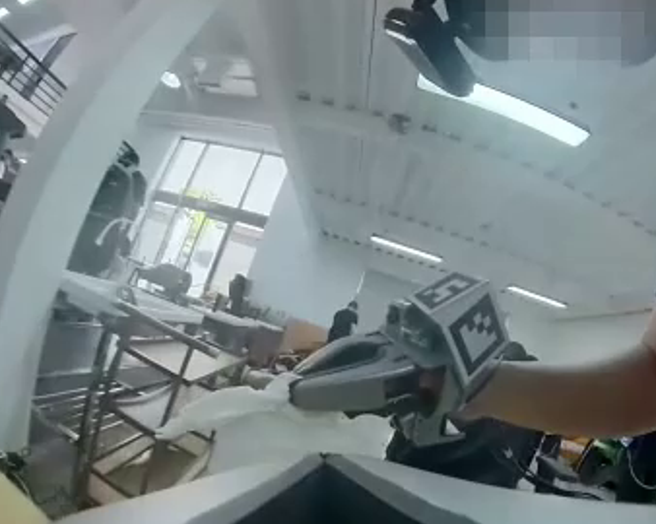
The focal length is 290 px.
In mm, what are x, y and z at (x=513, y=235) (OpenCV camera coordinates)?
(2495, -410, 3654)

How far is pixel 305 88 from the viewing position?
2526 millimetres

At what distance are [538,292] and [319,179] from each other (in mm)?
4010

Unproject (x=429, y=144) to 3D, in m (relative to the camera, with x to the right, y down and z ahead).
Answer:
(0.947, -1.123, 2.672)

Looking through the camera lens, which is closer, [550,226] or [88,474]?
[88,474]

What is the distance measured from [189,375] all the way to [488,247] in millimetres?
4578

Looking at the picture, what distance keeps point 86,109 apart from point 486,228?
4.18 m

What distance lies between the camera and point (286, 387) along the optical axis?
0.22 m

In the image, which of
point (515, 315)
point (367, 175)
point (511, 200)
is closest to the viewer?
point (511, 200)

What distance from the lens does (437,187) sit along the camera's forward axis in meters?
3.35

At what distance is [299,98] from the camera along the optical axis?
2.67 metres

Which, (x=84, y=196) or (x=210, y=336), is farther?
(x=210, y=336)

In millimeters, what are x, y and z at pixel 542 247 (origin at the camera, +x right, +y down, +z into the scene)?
(2962, -278, 3611)

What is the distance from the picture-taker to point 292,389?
218 mm

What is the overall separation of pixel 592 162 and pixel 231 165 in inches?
234.16

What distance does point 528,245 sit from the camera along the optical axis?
3.71 metres

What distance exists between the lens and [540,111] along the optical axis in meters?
1.53

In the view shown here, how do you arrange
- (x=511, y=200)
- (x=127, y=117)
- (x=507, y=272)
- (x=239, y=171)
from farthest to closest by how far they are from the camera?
(x=239, y=171) > (x=507, y=272) > (x=511, y=200) > (x=127, y=117)

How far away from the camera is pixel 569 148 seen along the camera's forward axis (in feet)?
6.63

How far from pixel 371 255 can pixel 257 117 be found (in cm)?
386.3

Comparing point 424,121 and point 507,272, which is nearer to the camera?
point 424,121

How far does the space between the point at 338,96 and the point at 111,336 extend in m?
2.53

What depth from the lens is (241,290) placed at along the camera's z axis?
17.206ft
